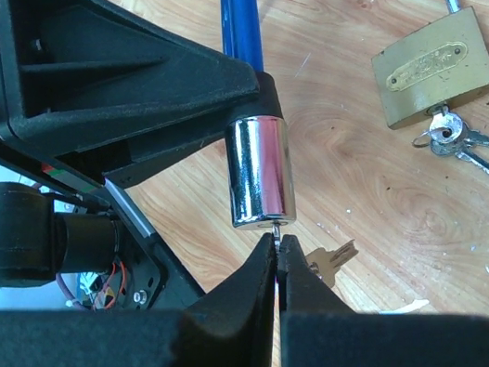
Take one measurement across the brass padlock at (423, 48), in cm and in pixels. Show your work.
True size ≈ 6.4 cm
Edges: (373, 66), (480, 30)
Size in pixels = √((480 - 373)² + (66 - 30)²) = 113 px
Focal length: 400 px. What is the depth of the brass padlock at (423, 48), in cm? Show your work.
Distance = focal length · true size / size in pixels = 400 · 6.4 / 113 = 22.7 cm
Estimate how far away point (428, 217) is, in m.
0.243
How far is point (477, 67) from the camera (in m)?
0.219
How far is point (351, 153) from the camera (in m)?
0.280
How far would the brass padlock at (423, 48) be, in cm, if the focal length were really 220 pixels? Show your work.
Distance = focal length · true size / size in pixels = 220 · 6.4 / 113 = 12.5 cm
